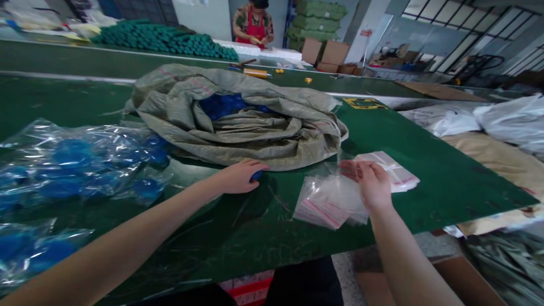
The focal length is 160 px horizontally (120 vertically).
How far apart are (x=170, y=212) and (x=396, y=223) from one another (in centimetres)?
37.6

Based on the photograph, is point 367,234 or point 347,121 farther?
point 347,121

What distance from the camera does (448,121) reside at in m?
0.856

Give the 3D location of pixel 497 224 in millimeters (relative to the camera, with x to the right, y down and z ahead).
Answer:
(1190, 500, 726)

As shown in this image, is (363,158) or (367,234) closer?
(367,234)

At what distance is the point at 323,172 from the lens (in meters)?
0.482

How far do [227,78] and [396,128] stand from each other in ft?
2.788

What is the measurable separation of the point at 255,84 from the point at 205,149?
48.2 centimetres

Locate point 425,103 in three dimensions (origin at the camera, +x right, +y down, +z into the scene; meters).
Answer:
(1.288, -0.547, 1.179)

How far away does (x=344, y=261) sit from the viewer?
923 mm

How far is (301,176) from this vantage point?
46.6 centimetres

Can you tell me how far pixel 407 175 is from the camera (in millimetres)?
429

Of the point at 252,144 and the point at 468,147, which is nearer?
the point at 252,144

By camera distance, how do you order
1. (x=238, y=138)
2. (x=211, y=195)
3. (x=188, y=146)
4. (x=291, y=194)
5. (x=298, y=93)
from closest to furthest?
(x=211, y=195), (x=291, y=194), (x=188, y=146), (x=238, y=138), (x=298, y=93)

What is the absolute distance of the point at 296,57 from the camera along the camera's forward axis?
1860mm

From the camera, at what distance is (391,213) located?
26.4cm

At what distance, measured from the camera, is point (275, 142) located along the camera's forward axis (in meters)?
0.563

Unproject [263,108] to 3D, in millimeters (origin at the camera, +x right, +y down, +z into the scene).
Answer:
(-32, -263, 720)

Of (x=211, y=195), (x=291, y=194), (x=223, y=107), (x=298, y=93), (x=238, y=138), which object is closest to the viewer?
(x=211, y=195)

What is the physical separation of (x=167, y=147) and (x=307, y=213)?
450 millimetres

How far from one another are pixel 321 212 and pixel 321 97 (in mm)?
706

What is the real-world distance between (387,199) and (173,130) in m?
0.567

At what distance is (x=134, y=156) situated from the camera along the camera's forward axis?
1.484ft
